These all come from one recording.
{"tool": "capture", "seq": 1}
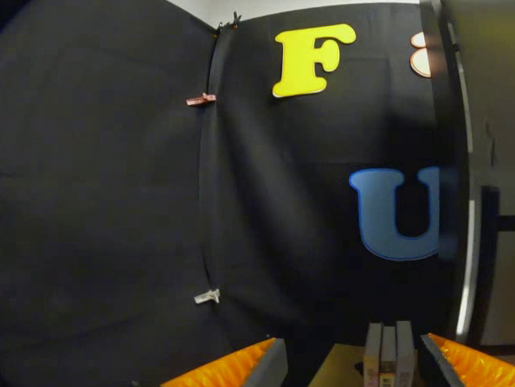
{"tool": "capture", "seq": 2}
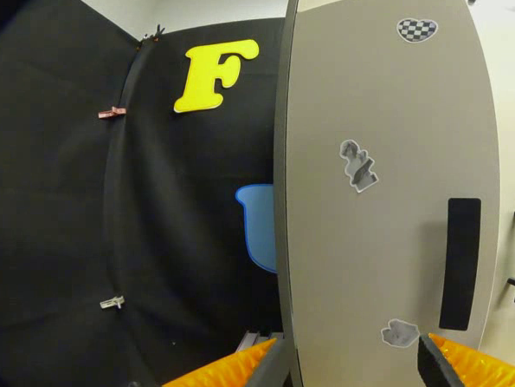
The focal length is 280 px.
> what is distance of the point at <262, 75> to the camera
92 cm
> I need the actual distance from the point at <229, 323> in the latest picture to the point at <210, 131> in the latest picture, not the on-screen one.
76 cm
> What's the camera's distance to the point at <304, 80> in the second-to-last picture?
89 cm
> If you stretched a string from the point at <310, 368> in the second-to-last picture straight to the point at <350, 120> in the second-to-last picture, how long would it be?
106 cm
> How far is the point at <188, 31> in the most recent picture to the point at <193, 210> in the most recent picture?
85 cm
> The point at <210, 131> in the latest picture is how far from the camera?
95 cm
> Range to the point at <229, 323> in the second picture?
91 cm
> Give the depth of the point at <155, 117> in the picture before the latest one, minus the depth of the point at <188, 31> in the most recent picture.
-20 cm
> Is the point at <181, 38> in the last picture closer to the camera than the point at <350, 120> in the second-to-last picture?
No
